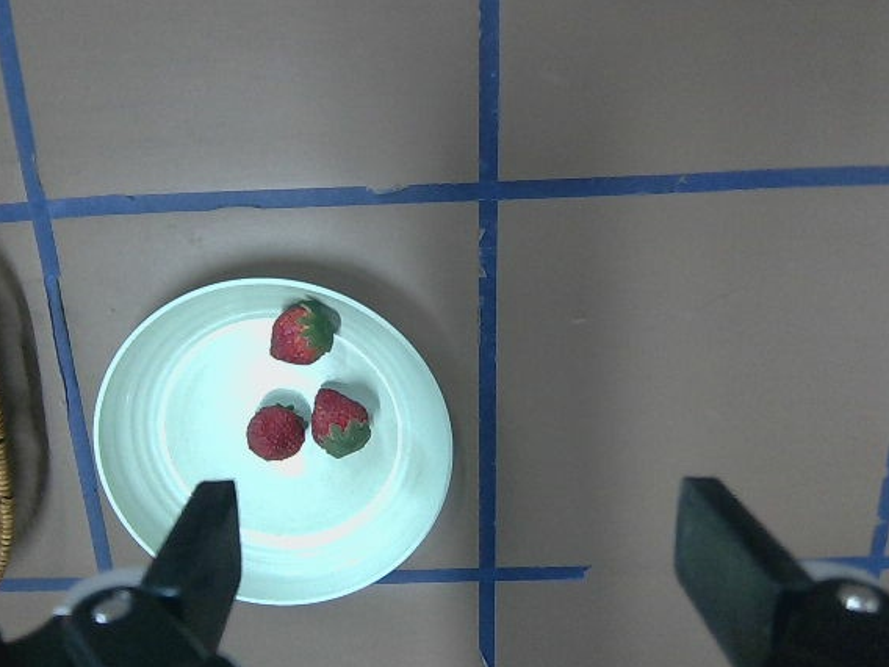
Query: Hey, quick question: would the strawberry seen at (340,421) be narrow enough for the gripper if the fingers open to 0.045 meters?
A) Yes
B) No
Result: A)
Query: What 3D move in camera directions (left/right, up/down, forward/back) takes the plate seen at (326,523) to the position of the strawberry seen at (340,421)?
A) right: 0.013 meters, then up: 0.068 meters, then back: 0.050 meters
B) right: 0.013 meters, then down: 0.068 meters, then back: 0.050 meters
Result: A)
